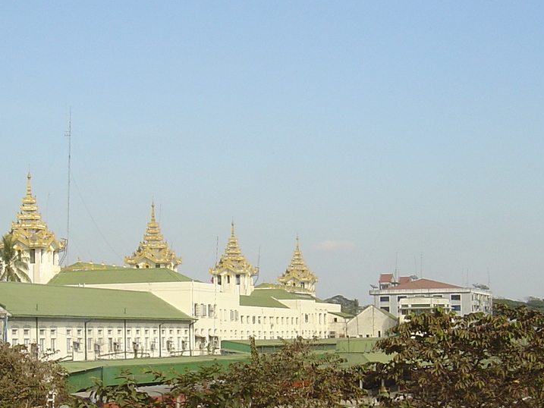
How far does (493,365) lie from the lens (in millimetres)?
12233

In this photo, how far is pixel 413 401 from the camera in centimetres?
1235

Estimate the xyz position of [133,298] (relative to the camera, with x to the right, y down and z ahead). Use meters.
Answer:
(-9.60, 6.58, 67.23)

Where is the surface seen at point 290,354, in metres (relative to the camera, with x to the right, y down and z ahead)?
(0.43, 3.47, 22.42)

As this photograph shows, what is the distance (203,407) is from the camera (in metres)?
8.31

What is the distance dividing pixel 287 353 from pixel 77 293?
1600 inches

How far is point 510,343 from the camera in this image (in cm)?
1206

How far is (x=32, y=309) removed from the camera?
5332 centimetres

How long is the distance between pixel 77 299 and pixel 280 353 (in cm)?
3599

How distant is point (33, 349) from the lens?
84.0ft

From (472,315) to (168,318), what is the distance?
5718cm

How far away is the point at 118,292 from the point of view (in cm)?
6587

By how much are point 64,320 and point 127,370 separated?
48305 millimetres

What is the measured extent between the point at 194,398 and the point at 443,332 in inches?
197

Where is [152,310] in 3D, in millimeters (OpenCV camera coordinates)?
(-8328, 7468, 67669)

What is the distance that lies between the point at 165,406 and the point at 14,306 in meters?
46.4

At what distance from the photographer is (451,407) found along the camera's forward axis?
12.3 m

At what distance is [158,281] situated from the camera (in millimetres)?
77807
